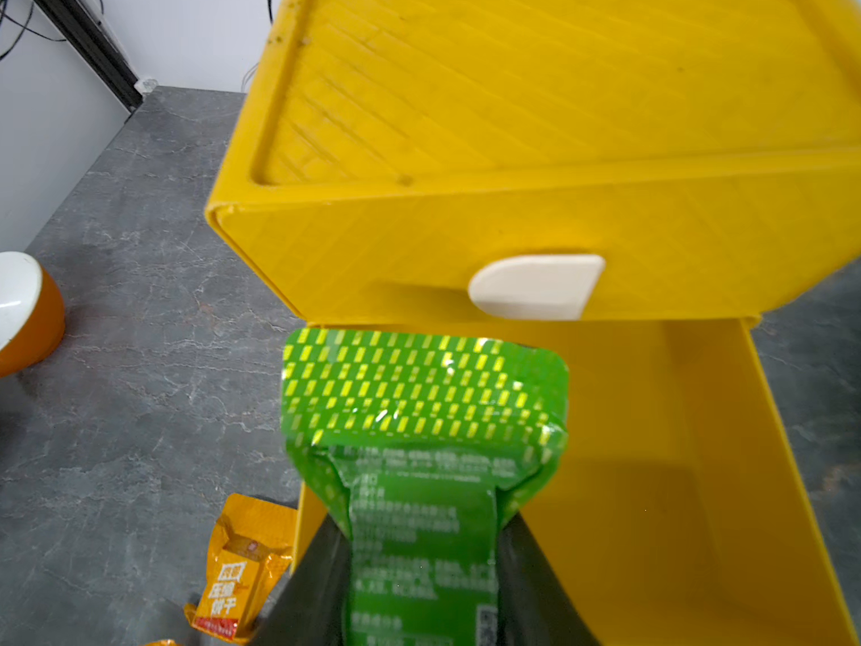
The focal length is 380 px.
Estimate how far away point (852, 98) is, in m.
0.09
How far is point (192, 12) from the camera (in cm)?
46.7
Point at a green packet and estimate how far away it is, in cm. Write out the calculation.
Location: (421, 424)
Endpoints: (309, 486), (537, 491)
Size in the image = √((537 - 309)² + (491 - 486)²) = 228 px
Real size ≈ 5.1 cm
Distance from the camera = focal length × real size / size in the image = 380 × 5.1 / 228 = 8.5 cm
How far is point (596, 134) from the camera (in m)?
0.10
